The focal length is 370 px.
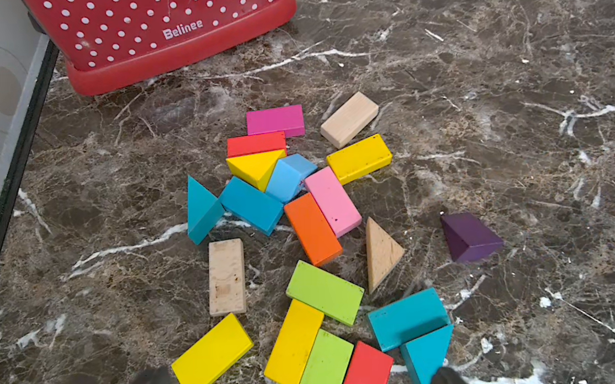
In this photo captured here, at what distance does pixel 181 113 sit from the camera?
1.365 feet

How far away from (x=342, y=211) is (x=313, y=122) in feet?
0.359

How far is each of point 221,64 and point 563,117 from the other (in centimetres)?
38.3

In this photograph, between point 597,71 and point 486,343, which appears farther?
point 597,71

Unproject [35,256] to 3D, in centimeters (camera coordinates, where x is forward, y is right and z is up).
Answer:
(35.5, -26.7, -5.8)

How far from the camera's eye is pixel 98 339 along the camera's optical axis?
1.056 feet

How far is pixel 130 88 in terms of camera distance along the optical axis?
434 mm

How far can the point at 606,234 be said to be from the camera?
0.342 meters

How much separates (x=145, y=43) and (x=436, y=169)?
0.332m

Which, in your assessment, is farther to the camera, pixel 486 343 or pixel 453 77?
pixel 453 77

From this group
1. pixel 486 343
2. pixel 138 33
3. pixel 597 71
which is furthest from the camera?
pixel 597 71

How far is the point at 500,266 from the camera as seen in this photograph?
13.15 inches

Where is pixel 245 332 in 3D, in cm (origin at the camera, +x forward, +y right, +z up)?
(30.6, -5.1, -10.8)

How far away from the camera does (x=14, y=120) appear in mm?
476

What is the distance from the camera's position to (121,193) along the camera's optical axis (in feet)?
1.241

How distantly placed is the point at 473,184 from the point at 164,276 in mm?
306

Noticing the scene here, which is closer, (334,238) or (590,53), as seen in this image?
(334,238)

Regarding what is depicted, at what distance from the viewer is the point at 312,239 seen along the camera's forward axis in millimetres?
335

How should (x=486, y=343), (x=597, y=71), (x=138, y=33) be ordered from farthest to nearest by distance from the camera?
(x=597, y=71) > (x=138, y=33) > (x=486, y=343)

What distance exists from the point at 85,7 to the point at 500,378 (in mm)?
473

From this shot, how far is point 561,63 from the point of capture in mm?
421

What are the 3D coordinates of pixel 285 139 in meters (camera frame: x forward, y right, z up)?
(0.378, -0.024, 0.051)

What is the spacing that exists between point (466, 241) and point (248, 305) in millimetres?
192
